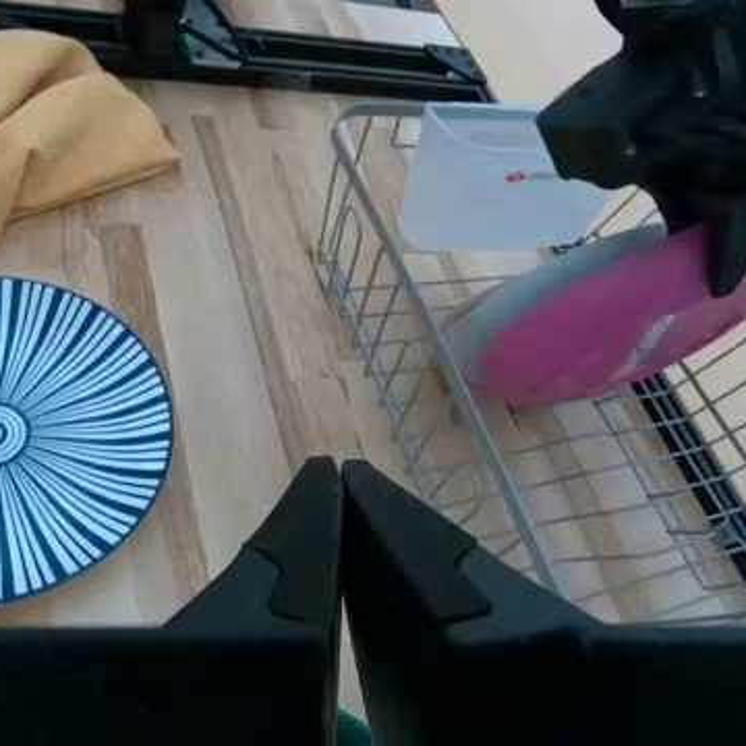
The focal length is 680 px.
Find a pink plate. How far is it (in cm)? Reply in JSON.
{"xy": [624, 318], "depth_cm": 38.7}
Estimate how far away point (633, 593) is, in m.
0.477
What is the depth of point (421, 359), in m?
0.546
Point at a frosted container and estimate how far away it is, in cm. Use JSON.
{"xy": [500, 175], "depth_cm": 48.9}
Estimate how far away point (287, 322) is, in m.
0.532
